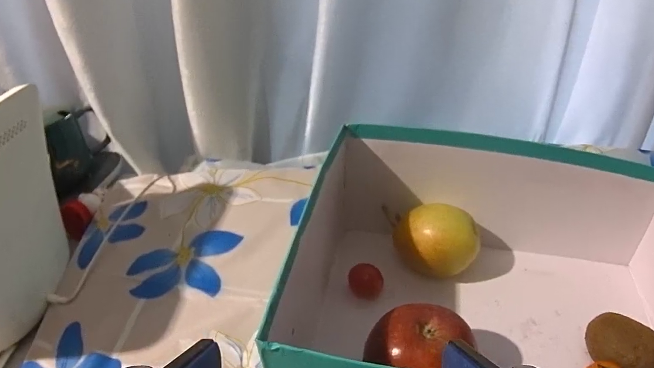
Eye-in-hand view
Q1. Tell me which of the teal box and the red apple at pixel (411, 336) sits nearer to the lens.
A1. The red apple, by the look of it.

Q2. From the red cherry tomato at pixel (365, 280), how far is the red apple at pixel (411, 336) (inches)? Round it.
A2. Around 4 in.

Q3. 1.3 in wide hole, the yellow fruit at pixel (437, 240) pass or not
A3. no

